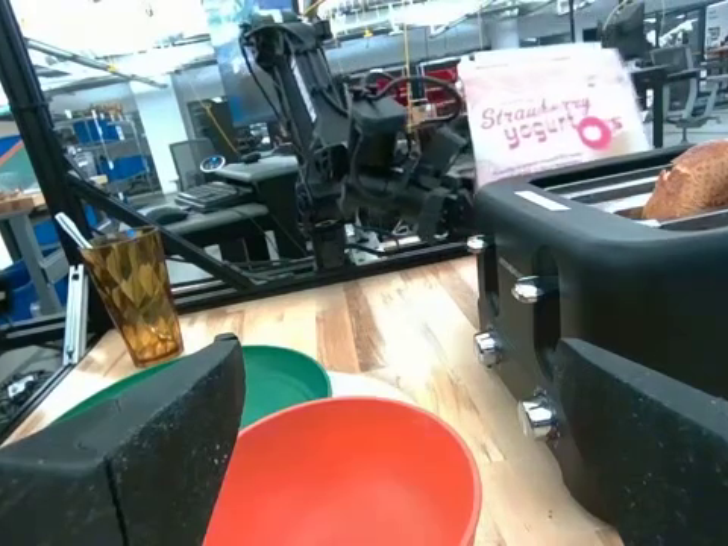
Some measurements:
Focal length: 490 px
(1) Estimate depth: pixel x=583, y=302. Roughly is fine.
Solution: Approximately 25 cm.
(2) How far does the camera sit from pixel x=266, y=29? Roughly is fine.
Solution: Roughly 66 cm from the viewpoint.
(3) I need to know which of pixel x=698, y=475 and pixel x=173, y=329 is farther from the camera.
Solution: That would be pixel x=173, y=329.
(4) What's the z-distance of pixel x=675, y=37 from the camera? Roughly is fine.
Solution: 434 cm from the camera.
